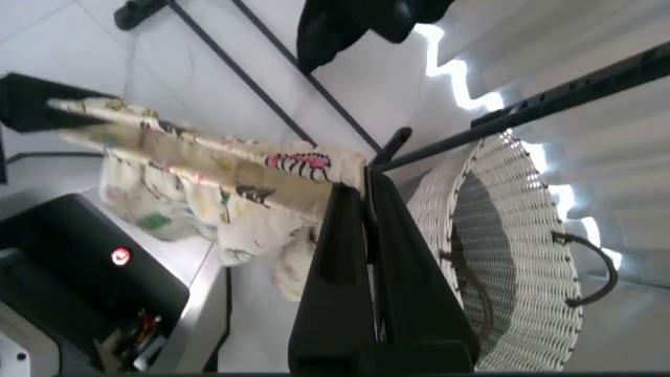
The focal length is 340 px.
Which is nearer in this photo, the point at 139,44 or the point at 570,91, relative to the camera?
the point at 570,91

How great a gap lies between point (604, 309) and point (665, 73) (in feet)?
3.86

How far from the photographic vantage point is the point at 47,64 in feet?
2.44

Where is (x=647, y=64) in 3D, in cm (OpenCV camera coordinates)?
(34.3, -13.7, 36.1)

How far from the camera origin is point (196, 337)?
0.59 m

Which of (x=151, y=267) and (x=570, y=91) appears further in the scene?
(x=151, y=267)

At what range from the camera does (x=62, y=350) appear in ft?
1.10

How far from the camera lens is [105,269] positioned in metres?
0.55

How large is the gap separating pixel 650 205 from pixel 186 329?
4.216ft

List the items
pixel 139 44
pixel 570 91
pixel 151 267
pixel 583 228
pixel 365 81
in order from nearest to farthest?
1. pixel 570 91
2. pixel 151 267
3. pixel 139 44
4. pixel 365 81
5. pixel 583 228

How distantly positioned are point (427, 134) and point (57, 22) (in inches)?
40.20

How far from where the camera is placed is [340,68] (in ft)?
3.33

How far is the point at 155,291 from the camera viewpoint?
0.57m

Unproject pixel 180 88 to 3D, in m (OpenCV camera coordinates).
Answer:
(-0.385, -0.255, 0.846)

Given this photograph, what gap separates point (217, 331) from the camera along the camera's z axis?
618 mm

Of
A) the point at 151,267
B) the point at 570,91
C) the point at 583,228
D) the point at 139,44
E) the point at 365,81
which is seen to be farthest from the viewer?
the point at 583,228

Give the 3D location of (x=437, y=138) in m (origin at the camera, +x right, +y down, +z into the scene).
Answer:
(0.344, -0.168, 1.114)

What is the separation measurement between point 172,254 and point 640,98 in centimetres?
112.4

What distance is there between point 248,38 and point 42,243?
680 millimetres

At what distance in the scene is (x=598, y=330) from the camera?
1.16m

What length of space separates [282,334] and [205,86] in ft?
2.22

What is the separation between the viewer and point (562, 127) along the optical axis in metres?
1.02

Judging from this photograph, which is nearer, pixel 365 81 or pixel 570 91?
pixel 570 91
